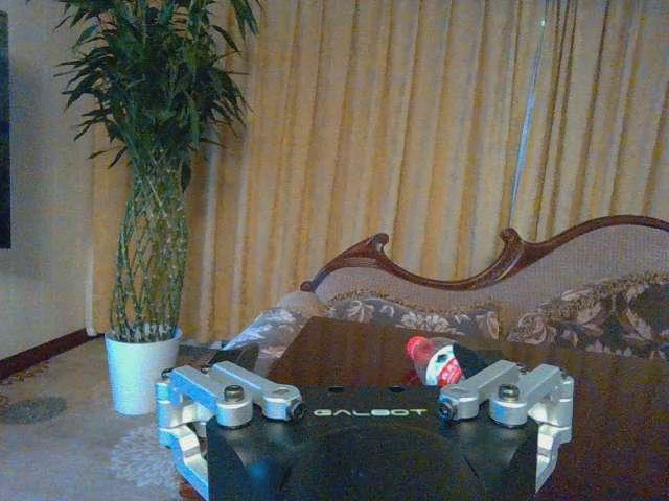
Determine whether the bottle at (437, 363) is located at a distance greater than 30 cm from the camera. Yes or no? yes
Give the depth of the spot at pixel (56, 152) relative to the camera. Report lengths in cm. About 221.6 cm.
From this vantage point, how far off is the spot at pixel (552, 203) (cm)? The spot at pixel (552, 203) sits about 224.1 cm away.
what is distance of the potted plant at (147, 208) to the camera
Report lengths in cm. Roughly 176.5 cm from the viewpoint.
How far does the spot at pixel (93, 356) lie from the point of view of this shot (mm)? Estimated at 2323 mm.
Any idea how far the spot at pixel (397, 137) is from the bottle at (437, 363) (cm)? About 199.5 cm, straight-line.
